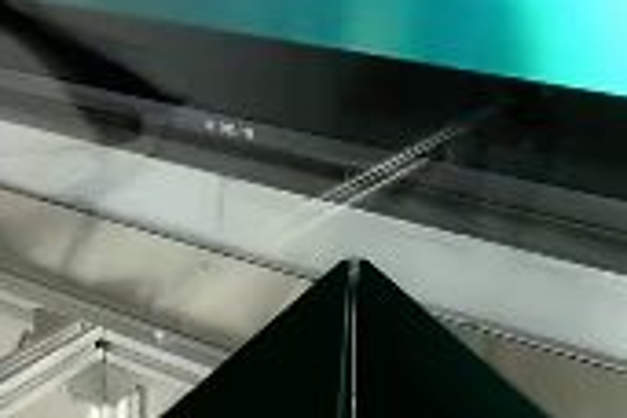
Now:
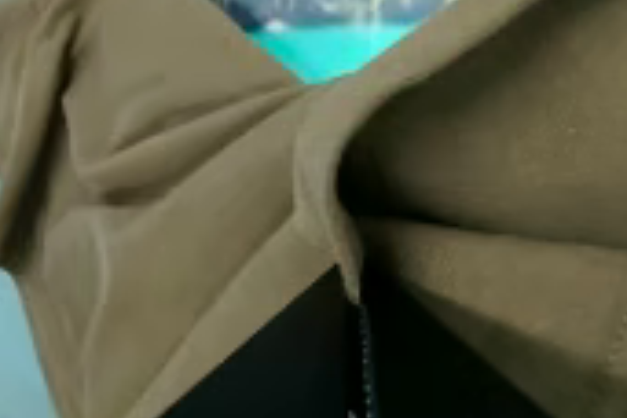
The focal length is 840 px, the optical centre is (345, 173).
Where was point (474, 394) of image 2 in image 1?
on the gripper
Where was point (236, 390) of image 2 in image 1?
on the gripper
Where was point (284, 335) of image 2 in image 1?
on the gripper
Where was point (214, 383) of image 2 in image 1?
on the gripper
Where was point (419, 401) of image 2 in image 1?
on the gripper
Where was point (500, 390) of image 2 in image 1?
on the gripper
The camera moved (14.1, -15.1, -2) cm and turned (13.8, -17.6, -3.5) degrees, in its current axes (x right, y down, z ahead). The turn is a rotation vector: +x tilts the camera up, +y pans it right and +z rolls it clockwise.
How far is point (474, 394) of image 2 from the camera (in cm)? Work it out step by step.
Same point in image 1: it moves with the camera, so can't triangulate
Depth by eye ≈ 11.2 cm
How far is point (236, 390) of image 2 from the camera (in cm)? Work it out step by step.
Same point in image 1: it moves with the camera, so can't triangulate
Depth by eye ≈ 11.3 cm
